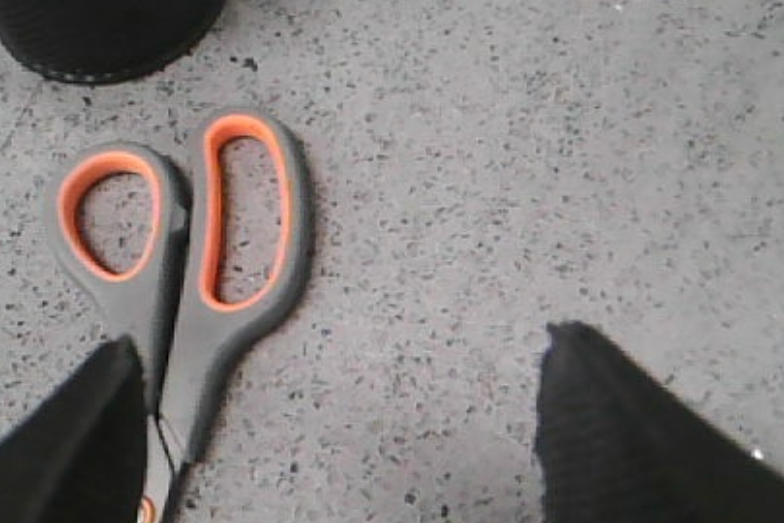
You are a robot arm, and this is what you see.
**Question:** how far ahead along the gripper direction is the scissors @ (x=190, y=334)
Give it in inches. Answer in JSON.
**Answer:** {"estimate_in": 4.9}

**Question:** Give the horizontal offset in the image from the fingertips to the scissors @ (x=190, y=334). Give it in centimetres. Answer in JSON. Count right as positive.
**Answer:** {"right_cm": -4.2}

